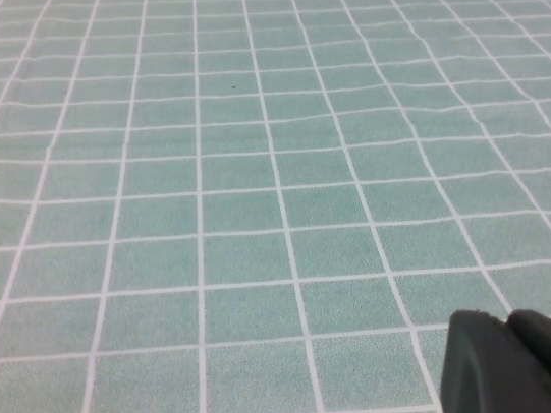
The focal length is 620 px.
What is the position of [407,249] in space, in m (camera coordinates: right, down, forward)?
(0.069, 0.023, 0.324)

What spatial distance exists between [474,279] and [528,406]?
239 mm

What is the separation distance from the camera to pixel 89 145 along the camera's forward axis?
40.1cm

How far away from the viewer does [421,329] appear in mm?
281

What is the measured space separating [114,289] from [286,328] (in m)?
0.09

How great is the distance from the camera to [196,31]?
549mm

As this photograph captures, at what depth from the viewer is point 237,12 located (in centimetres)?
58.4

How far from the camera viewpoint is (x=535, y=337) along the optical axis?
3.88 inches

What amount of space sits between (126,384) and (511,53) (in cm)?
41.2

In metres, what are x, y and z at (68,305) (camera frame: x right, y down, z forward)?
(-0.098, 0.047, 0.290)

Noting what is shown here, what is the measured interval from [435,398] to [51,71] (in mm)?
380

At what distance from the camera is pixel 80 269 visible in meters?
0.31

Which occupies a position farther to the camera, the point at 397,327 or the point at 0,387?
the point at 397,327

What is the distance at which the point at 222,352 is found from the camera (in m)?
0.27

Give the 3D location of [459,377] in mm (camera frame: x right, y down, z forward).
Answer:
(27, 25, 89)

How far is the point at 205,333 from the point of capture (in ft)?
0.91

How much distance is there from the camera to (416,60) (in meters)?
0.50

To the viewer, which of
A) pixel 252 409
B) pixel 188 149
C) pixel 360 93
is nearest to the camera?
pixel 252 409

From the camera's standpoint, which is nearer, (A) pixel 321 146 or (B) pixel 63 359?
(B) pixel 63 359

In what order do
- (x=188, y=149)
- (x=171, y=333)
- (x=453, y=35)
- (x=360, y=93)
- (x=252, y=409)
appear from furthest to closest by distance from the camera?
(x=453, y=35) → (x=360, y=93) → (x=188, y=149) → (x=171, y=333) → (x=252, y=409)

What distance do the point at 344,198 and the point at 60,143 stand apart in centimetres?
18.9

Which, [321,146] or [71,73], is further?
[71,73]

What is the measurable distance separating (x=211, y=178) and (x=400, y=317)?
0.15 metres
